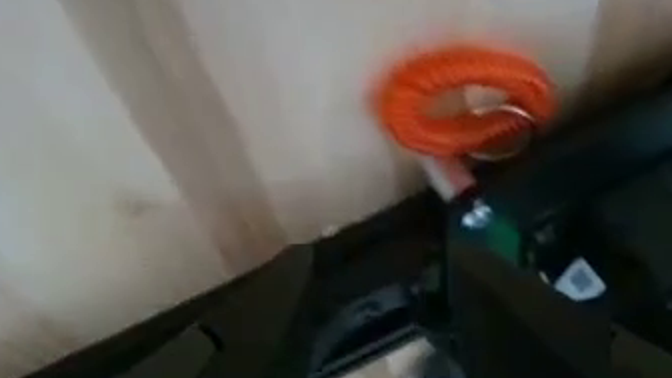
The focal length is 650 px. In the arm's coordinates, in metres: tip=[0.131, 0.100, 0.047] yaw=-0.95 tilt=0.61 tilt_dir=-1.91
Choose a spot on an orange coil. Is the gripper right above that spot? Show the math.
Orange coil: pixel (457, 67)
Going straight down, the gripper lands at: (262, 45)
Offset right in the image ≈ 0.052 m
Offset up in the image ≈ -0.021 m
Image right, in the arm's axes = (cos(yaw), sin(yaw)) = (cos(-0.95), sin(-0.95)) = (0.582, -0.813)
Image up, in the arm's axes = (-sin(yaw), cos(yaw)) = (0.813, 0.582)
Move = offset right × image right + offset up × image up = 0.052 × (0.582, -0.813) + (-0.021) × (0.813, 0.582) = (0.013, -0.054) m
New position = tip + move = (0.131, 0.100) + (0.013, -0.054) = (0.144, 0.046) m
Distance to move = √(0.013² + (-0.054)²) = 0.056 m
Lined up (within 0.02 m)? 0.056 ≥ 0.02, so no
